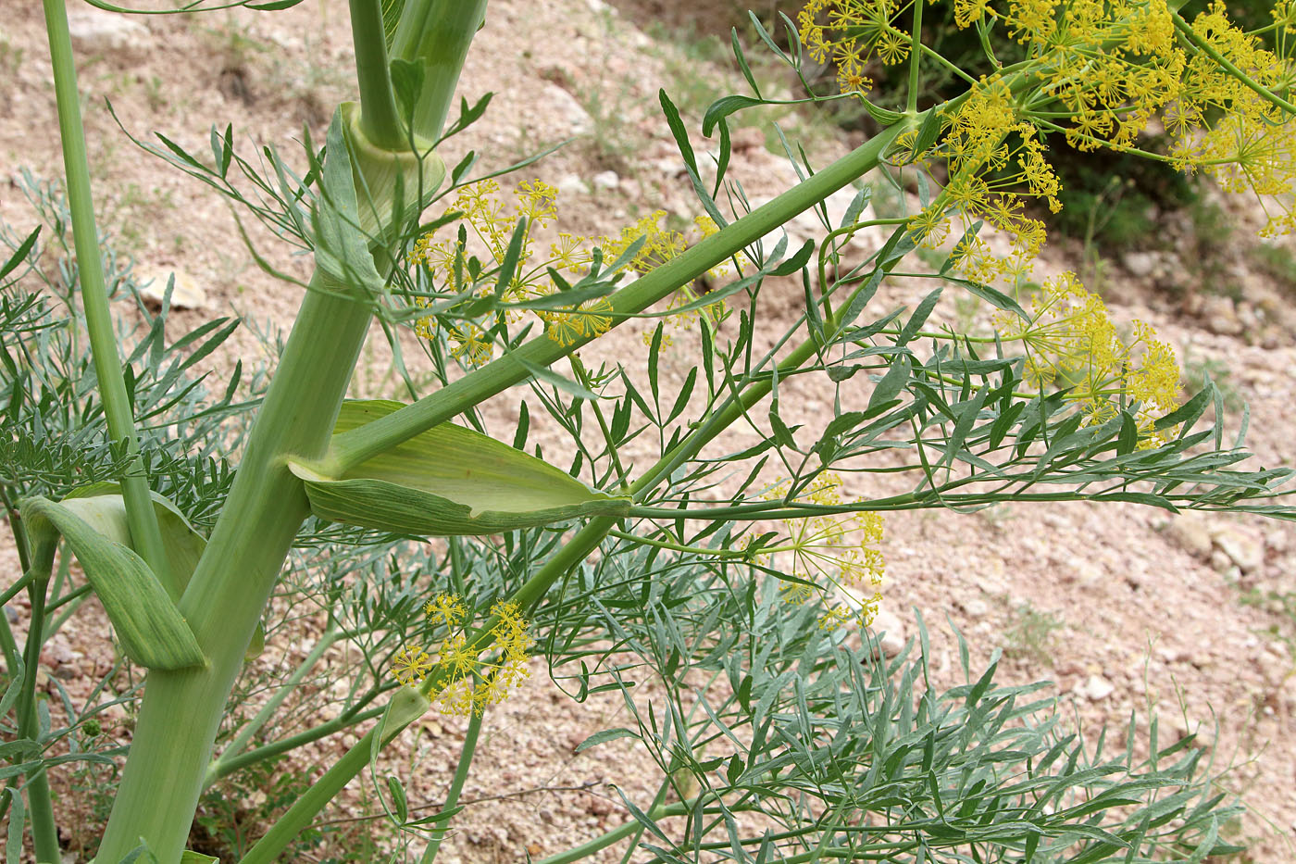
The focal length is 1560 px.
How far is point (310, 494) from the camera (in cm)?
55.3
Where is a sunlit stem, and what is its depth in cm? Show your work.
Pixel: (622, 305)
Endpoints: (327, 466), (897, 129)
Apparent span = √((897 - 327)² + (466 - 129)²) = 662 px
Real span ≈ 22.2 cm
Distance = focal length × real span / apparent span = 1560 × 22.2 / 662 = 52.3 cm
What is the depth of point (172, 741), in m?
0.573
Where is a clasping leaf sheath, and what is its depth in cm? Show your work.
Pixel: (446, 484)
Endpoints: (288, 466), (628, 502)
Apparent span = √((628 - 288)² + (502 - 466)²) = 342 px
Real span ≈ 12.5 cm
Distance = focal length × real span / apparent span = 1560 × 12.5 / 342 = 57.0 cm
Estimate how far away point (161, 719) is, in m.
0.572
